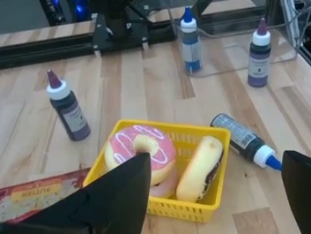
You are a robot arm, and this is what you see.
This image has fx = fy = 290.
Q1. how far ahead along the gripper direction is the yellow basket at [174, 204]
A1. roughly 15.0cm

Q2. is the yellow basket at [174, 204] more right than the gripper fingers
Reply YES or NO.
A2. NO

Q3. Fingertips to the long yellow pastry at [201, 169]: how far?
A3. roughly 19.4cm

